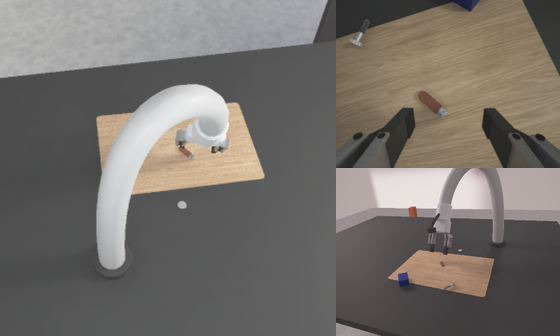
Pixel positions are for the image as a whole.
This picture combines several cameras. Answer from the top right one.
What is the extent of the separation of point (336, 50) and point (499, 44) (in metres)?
0.296

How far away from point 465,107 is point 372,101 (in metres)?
0.154

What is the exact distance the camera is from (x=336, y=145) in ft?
0.514

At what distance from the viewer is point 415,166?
141 millimetres

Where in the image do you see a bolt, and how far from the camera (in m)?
[360,34], 0.173 m

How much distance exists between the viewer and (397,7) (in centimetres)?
19.1

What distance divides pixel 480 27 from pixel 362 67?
8.59 inches

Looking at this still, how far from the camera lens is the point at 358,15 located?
0.197 m

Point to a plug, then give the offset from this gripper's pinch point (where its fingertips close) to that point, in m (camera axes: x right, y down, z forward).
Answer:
(432, 104), offset (-0.024, -0.005, 0.043)

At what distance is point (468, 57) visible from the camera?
160mm

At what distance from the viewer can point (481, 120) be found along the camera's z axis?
14.3cm

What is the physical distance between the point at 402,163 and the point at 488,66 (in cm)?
19.5

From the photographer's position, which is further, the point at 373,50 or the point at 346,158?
the point at 373,50

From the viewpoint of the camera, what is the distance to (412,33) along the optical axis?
17.7 centimetres

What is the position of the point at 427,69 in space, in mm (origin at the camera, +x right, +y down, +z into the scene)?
(-34, -24, 163)

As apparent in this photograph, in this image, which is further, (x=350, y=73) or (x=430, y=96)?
(x=350, y=73)

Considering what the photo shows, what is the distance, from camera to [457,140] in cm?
14.1

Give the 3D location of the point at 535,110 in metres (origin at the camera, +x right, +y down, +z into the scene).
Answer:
(0.123, 0.037, 0.138)

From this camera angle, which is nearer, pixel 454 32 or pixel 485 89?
pixel 485 89
